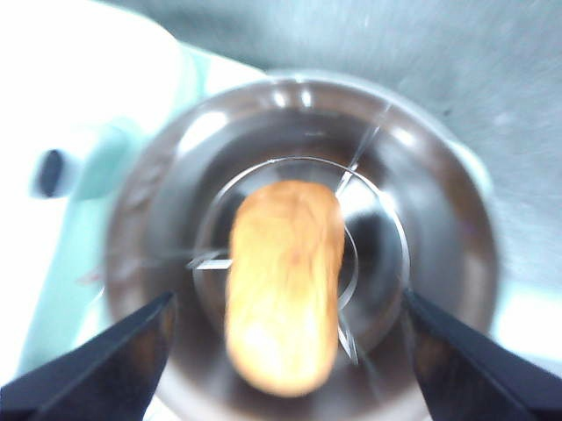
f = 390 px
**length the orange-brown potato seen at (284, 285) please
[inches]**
Around 3.8 in

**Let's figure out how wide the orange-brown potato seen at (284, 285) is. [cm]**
Around 4.8 cm

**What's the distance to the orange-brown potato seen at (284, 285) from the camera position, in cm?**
Around 16.1 cm

